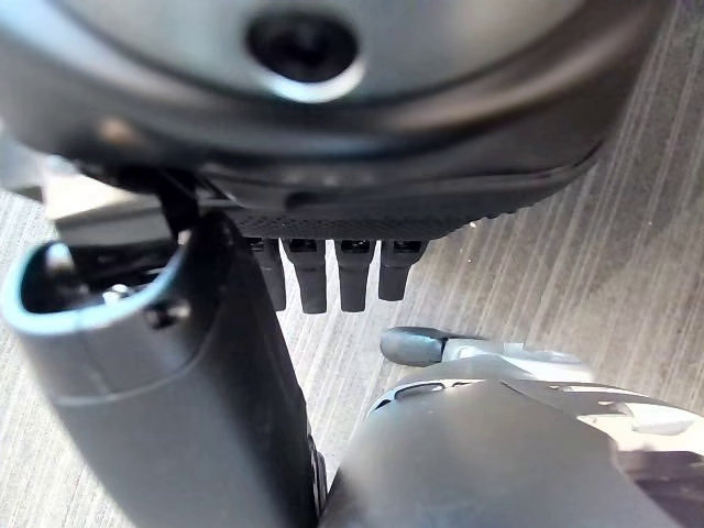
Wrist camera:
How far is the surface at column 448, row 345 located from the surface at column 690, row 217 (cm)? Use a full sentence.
Between the surface at column 448, row 345 and the surface at column 690, row 217, the distance is 48.5 centimetres.
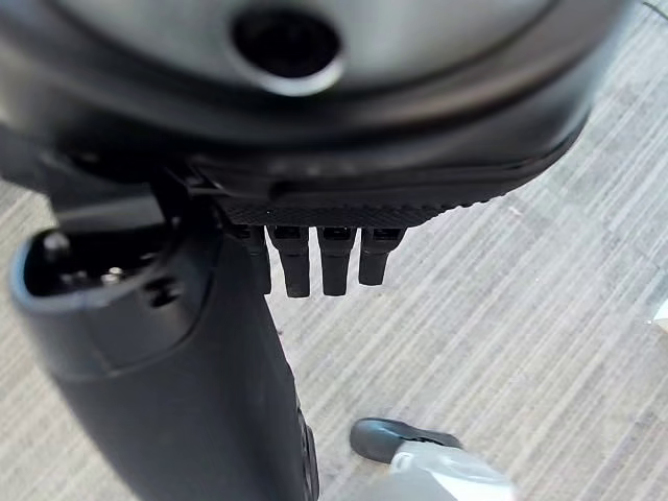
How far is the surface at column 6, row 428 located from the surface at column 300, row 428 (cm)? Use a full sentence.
Between the surface at column 6, row 428 and the surface at column 300, row 428, the distance is 100.1 centimetres.
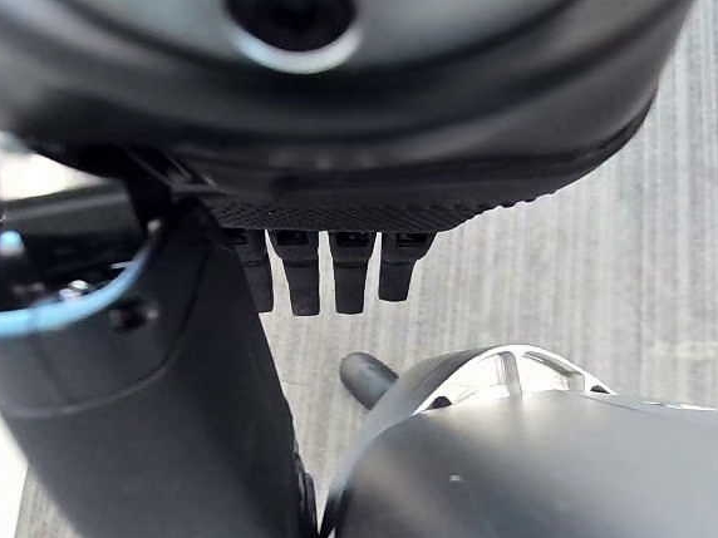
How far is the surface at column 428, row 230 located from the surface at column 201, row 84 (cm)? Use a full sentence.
Between the surface at column 428, row 230 and the surface at column 201, row 84, the distance is 5.9 centimetres.
